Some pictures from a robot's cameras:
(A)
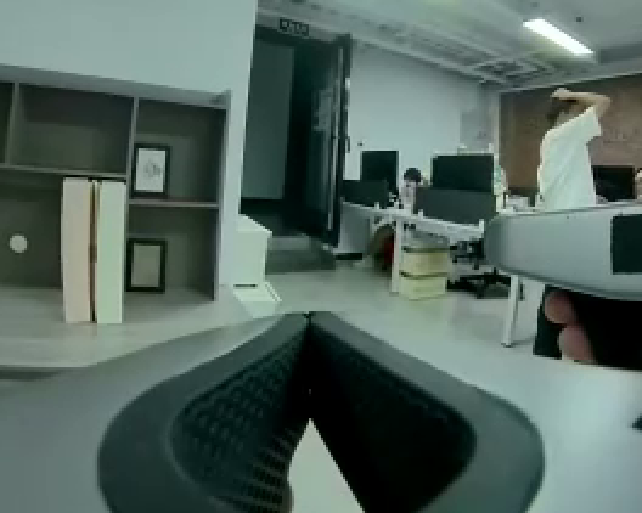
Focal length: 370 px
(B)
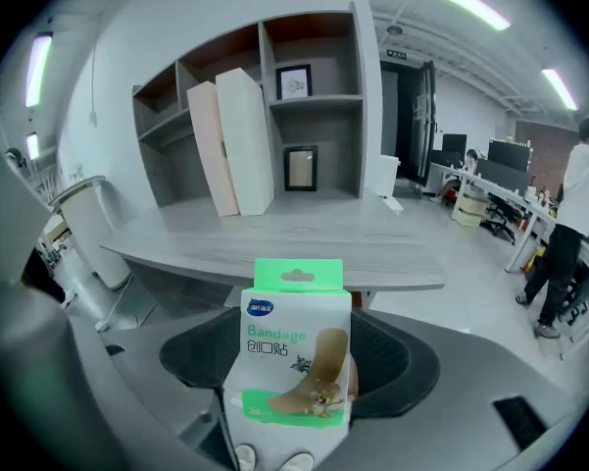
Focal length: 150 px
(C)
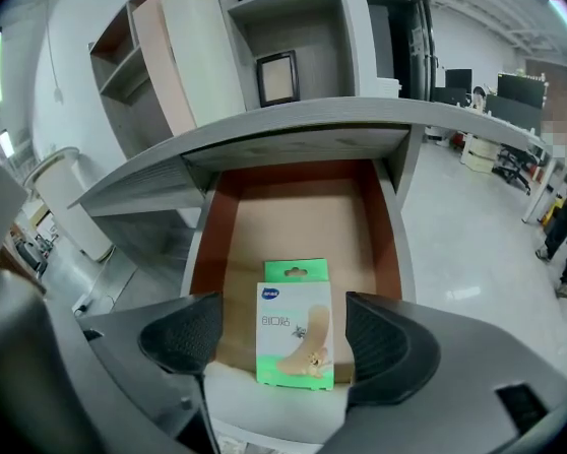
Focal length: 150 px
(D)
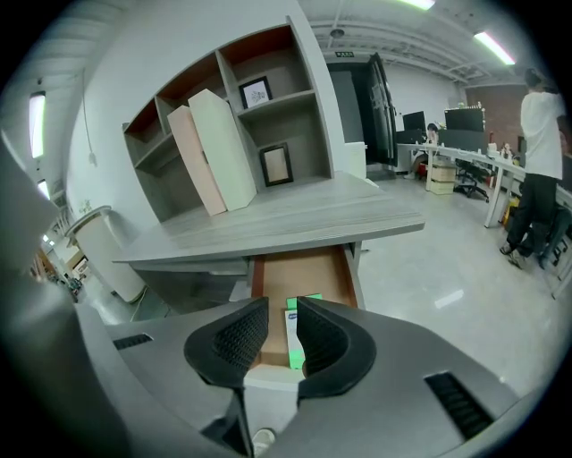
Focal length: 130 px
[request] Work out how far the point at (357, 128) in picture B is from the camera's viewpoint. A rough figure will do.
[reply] about 0.4 metres
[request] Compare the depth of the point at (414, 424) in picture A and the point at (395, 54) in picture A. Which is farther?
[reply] the point at (395, 54) in picture A
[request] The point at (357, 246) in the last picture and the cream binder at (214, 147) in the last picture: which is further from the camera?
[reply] the cream binder at (214, 147) in the last picture
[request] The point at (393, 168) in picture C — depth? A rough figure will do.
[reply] about 0.1 metres
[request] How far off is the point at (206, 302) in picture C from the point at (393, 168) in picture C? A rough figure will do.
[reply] about 0.2 metres
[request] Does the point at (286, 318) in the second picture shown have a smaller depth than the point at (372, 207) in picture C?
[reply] yes
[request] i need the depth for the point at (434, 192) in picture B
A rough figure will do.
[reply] about 2.2 metres
